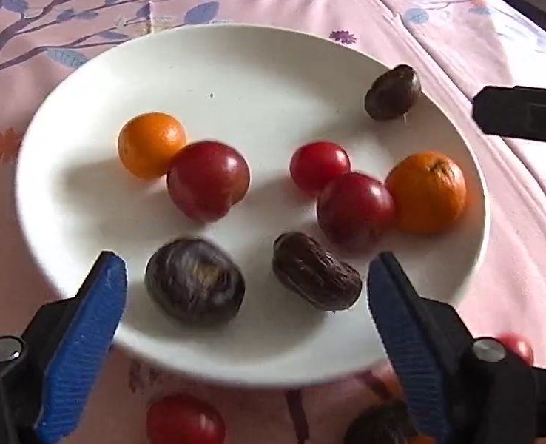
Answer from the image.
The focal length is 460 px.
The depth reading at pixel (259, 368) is 17.1 cm.
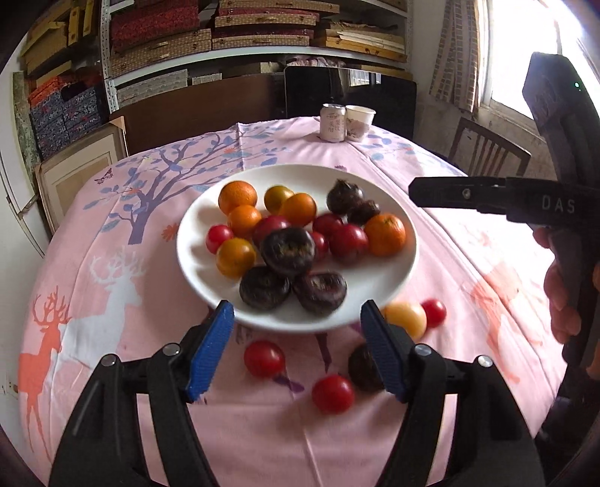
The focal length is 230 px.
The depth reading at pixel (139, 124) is 84.8 cm.
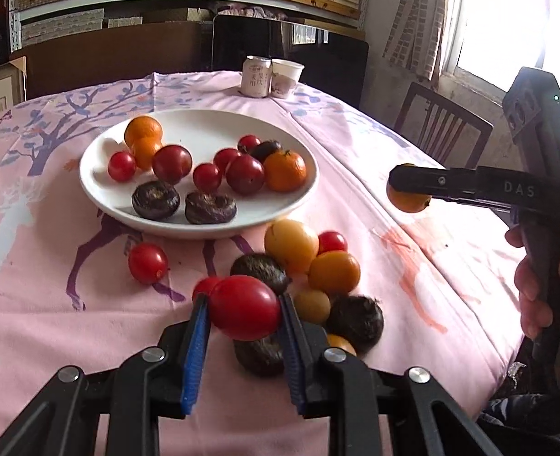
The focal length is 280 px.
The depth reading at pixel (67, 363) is 12.5 cm.
